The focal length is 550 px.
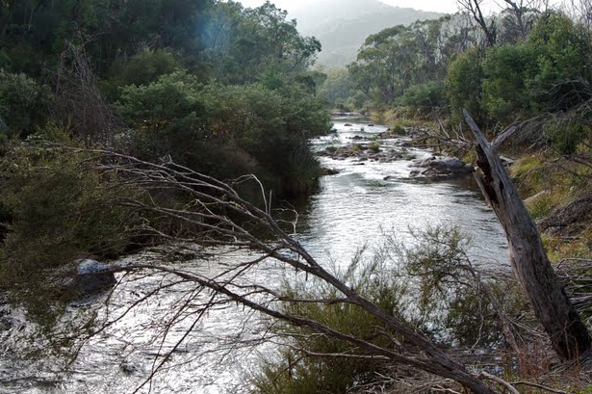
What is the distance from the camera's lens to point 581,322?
236 inches

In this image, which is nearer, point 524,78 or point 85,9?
point 524,78

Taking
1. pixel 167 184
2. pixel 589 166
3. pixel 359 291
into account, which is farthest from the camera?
pixel 589 166

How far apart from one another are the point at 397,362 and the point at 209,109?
15.9m

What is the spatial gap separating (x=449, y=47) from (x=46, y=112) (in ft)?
190

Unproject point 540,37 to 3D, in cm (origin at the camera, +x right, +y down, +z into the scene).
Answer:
(1147, -757, 2646)

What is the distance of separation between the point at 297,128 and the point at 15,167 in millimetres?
16770

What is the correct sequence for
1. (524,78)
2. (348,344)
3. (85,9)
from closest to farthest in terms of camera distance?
(348,344) → (524,78) → (85,9)

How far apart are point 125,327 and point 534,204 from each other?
1142cm

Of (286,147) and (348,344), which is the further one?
(286,147)

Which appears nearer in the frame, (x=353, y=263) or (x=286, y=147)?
(x=353, y=263)

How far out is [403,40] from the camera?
78870 mm

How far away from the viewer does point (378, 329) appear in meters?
4.38

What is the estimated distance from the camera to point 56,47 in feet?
92.4

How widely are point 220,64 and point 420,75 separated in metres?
38.6

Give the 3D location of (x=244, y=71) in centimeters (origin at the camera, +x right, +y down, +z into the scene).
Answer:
(-496, -1191, 5168)

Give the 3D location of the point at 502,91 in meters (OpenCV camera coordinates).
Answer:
(10.01, -5.14, 27.36)

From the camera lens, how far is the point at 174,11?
3987 cm

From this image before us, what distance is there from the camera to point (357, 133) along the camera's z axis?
149ft

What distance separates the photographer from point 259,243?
3.74 meters

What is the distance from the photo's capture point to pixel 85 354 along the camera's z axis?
802cm

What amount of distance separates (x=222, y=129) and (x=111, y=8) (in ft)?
66.6

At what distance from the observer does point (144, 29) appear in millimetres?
37222
